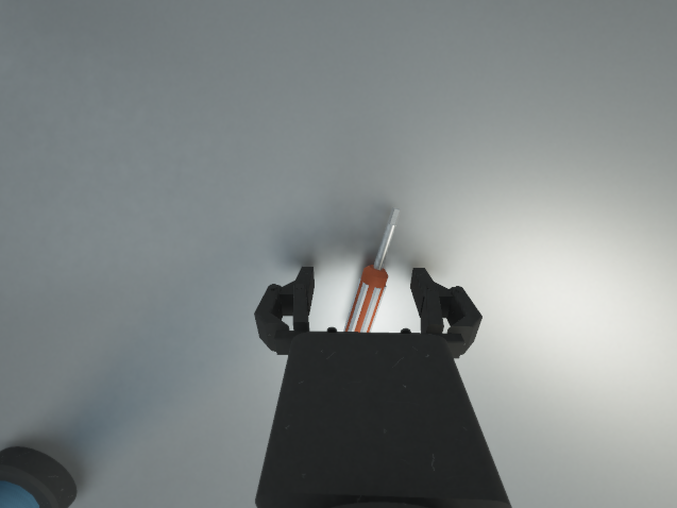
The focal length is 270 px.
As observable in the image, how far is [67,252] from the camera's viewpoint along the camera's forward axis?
8.06 inches

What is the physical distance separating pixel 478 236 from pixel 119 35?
24.7cm

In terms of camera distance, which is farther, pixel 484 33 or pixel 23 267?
pixel 23 267

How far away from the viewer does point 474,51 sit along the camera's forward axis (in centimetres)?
14.7

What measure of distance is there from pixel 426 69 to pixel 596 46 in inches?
3.39

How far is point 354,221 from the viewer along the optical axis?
0.179 meters

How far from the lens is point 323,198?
0.578 feet

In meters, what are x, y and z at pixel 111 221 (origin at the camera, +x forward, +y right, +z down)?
(0.194, -0.161, -0.023)

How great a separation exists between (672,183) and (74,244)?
39.1cm

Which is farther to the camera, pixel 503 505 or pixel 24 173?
pixel 24 173

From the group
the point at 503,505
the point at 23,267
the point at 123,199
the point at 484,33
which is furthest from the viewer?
the point at 23,267

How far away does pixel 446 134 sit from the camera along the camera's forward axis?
159 mm

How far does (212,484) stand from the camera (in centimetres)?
26.5

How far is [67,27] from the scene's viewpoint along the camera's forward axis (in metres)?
0.161

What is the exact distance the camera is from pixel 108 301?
0.214m

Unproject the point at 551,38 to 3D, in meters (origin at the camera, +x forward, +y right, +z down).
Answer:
(0.142, 0.111, -0.113)

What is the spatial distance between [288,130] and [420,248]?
112 mm
